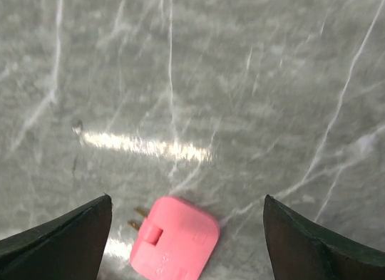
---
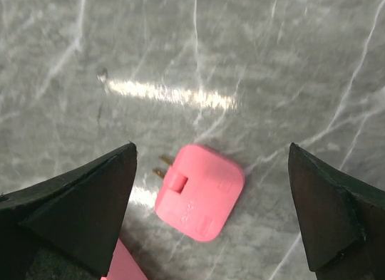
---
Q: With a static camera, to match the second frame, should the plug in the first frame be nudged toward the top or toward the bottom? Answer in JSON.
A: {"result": "toward the top"}
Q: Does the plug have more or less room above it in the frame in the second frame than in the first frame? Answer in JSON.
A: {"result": "less"}
